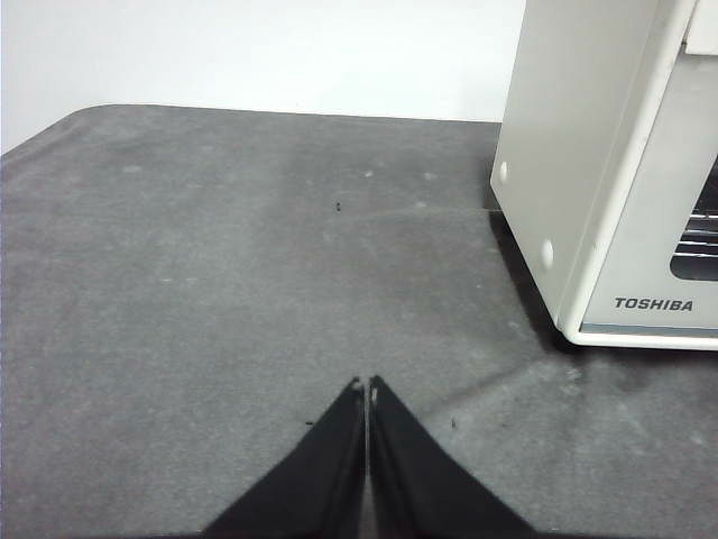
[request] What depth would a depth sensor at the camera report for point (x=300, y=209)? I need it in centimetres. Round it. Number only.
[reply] 45
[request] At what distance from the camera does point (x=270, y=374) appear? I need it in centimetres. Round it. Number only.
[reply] 28
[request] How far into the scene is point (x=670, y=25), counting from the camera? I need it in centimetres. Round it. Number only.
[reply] 19
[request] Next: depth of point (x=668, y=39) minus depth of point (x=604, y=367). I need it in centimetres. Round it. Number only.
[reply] -10
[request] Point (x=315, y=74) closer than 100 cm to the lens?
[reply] Yes.
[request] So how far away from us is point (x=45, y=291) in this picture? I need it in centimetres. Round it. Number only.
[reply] 33
